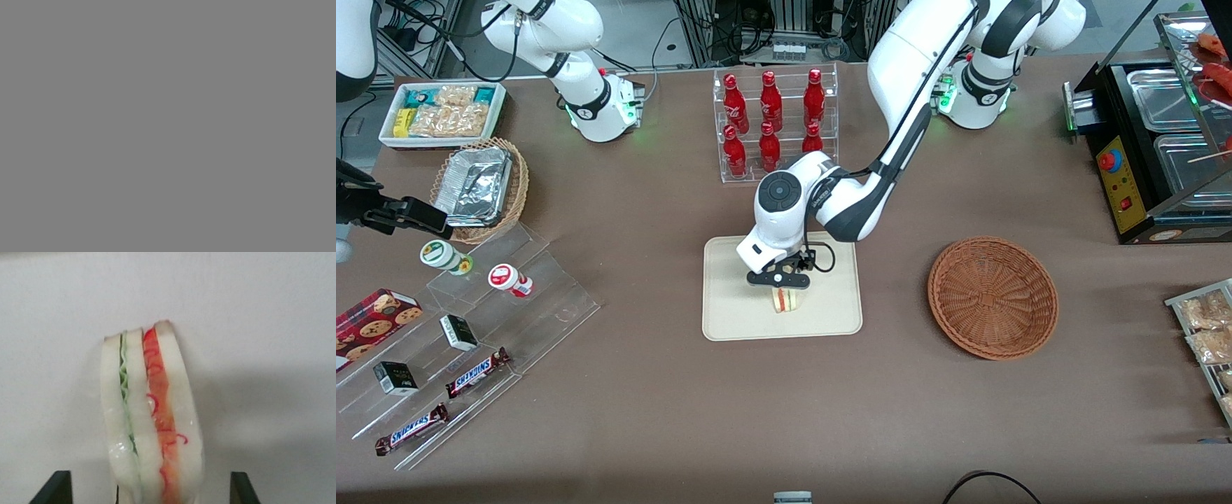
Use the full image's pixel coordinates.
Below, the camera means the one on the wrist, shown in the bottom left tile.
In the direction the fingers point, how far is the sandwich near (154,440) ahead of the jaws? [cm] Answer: 0.8 centimetres in the pointing direction.
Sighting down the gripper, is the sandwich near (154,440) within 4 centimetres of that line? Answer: yes
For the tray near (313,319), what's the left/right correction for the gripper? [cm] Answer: From here, 10.5 centimetres to the right.
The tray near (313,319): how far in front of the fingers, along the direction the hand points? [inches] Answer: 3.1 inches along the approach axis.
